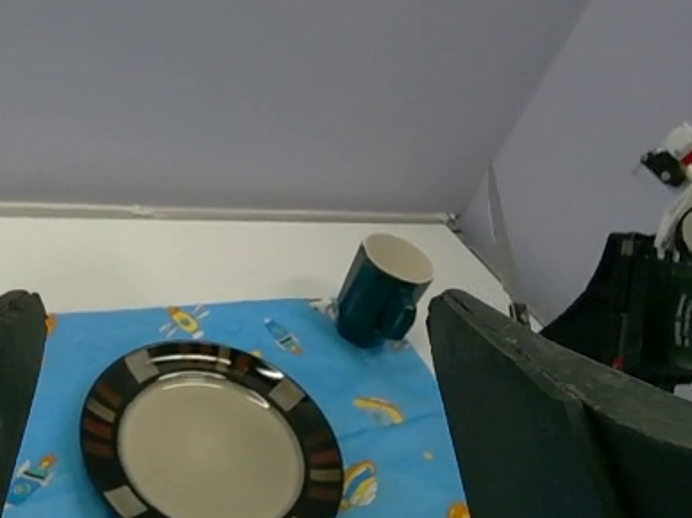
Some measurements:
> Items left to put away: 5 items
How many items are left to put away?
There are 5 items left to put away.
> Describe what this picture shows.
A robot's gripper is open over a white table where a dark-rimmed plate and a teal mug sit on a blue patterned cloth.
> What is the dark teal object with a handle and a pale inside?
It is a mug.
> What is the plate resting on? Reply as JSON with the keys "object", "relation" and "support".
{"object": "plate", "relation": "on", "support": "blue patterned cloth"}
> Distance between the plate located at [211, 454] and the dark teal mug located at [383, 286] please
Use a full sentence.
The distance of the plate located at [211, 454] from the dark teal mug located at [383, 286] is about 252 mm.
